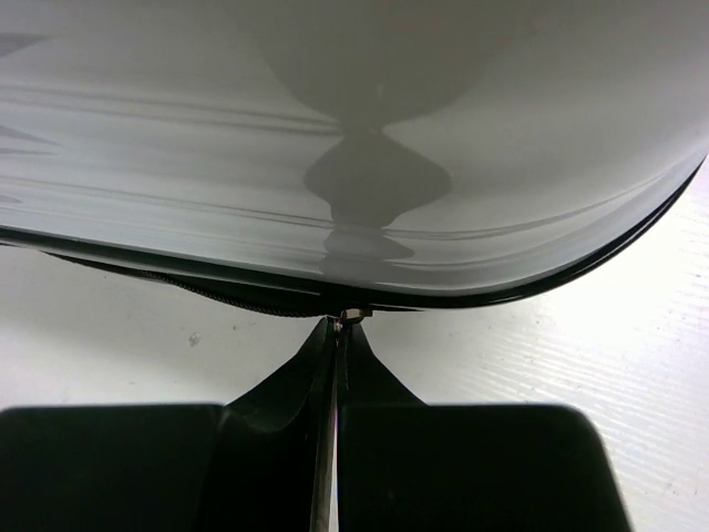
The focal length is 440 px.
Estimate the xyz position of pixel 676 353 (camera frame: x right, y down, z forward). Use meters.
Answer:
(0.158, 0.041, 0.214)

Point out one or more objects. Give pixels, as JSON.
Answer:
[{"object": "luggage shell", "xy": [355, 133]}]

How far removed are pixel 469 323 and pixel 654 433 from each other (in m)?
0.102

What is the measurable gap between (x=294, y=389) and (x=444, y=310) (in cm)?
16.5

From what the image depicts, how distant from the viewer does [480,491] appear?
0.096 ft

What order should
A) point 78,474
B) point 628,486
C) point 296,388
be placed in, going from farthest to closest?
point 628,486, point 296,388, point 78,474

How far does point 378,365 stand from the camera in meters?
0.099

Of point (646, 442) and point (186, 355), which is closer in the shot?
point (646, 442)

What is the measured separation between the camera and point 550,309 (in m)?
0.229

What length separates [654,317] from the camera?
0.719 ft

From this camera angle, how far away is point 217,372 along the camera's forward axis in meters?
0.257

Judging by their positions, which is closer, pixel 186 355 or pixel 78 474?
pixel 78 474

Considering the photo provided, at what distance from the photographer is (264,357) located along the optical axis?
0.253 meters

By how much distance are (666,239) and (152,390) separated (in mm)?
300

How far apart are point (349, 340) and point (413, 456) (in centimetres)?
8.7

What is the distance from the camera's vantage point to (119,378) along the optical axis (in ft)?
0.882

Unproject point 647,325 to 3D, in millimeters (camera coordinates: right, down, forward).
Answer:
(147, 28, 219)

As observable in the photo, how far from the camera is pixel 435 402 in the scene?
23.2 cm
